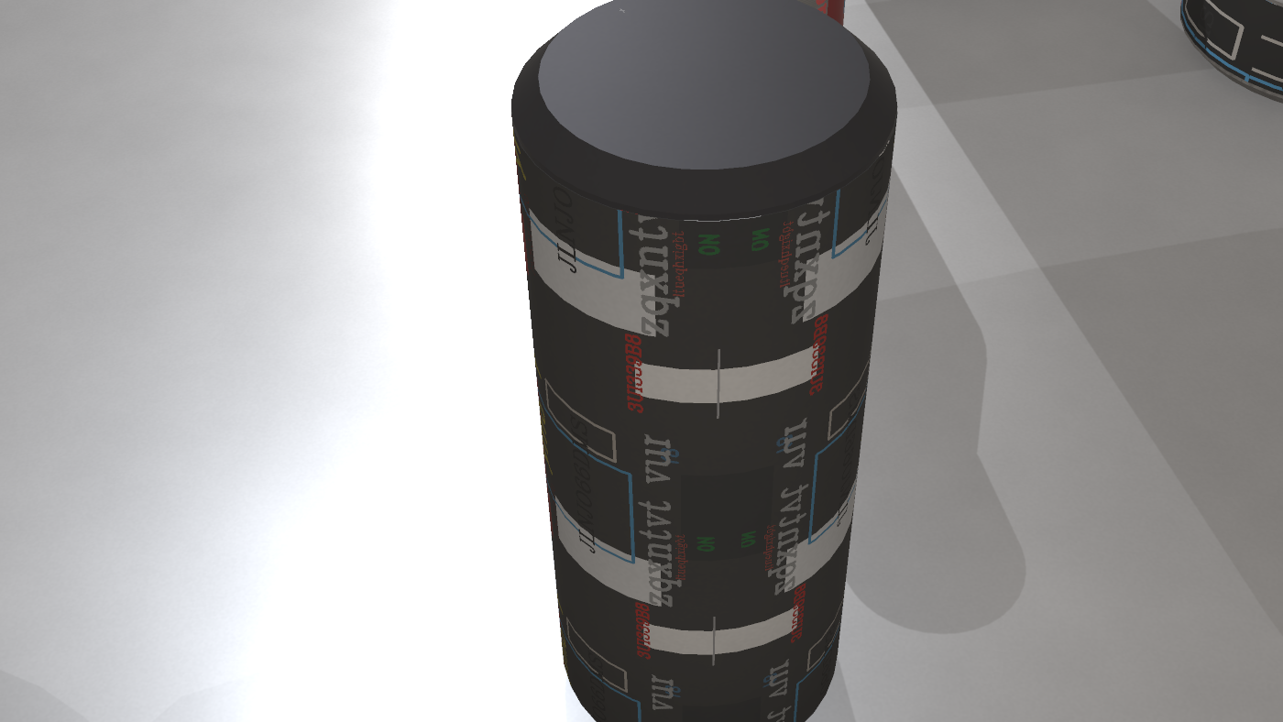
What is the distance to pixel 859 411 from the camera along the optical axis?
24.2 centimetres

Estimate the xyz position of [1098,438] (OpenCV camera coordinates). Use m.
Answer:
(0.101, 0.017, 0.344)

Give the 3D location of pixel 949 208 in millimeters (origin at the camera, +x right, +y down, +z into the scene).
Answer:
(80, -40, 403)

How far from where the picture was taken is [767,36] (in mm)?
218

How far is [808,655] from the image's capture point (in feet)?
0.895

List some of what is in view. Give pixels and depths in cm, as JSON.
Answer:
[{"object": "can", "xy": [702, 343], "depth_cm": 21.1}]

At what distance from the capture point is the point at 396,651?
30.6 centimetres

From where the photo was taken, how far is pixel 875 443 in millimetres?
344

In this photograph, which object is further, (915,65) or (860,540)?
(915,65)

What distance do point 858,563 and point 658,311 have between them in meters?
0.129

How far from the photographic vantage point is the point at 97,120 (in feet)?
1.445

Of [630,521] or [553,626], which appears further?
[553,626]

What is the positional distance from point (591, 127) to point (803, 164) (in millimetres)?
28

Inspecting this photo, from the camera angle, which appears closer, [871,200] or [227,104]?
[871,200]

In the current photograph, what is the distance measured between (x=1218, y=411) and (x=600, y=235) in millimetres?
200

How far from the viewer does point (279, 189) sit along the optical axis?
41.6 cm

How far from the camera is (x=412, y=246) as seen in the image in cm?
39.7

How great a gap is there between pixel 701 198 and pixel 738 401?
0.117ft
